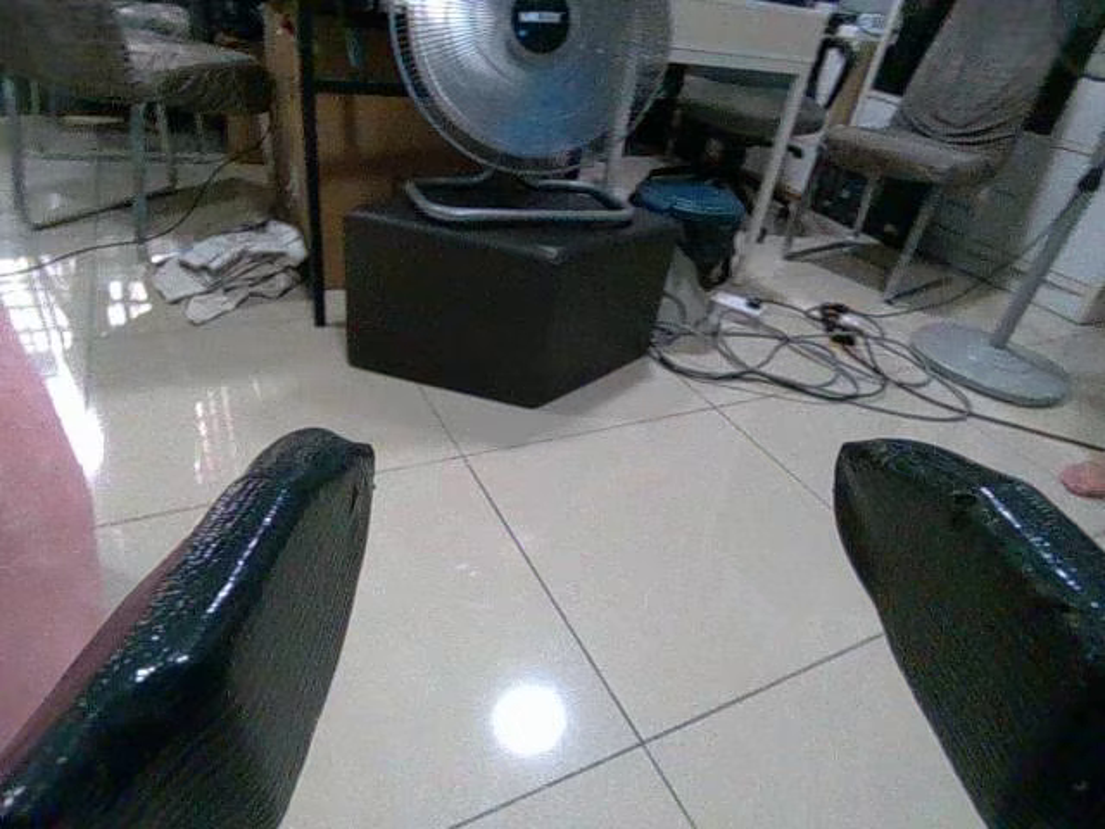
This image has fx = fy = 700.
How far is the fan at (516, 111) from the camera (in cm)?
113.2
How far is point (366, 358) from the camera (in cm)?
123.5
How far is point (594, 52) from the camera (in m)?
1.07
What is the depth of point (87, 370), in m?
1.14
